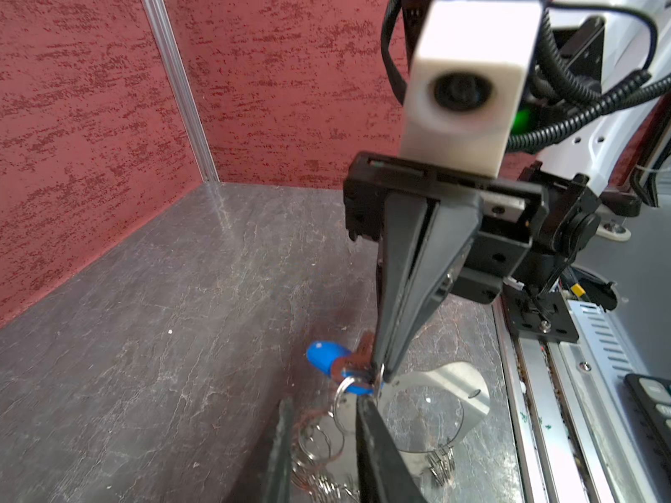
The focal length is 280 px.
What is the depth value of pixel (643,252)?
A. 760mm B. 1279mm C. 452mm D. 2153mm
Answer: C.
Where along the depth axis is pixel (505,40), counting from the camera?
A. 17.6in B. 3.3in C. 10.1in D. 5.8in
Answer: B.
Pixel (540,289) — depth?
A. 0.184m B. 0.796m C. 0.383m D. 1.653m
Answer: C.
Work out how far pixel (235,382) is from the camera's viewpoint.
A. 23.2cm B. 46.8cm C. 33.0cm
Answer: C.
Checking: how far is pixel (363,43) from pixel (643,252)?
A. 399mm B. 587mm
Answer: B.
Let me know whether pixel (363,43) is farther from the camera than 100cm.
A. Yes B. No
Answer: B.
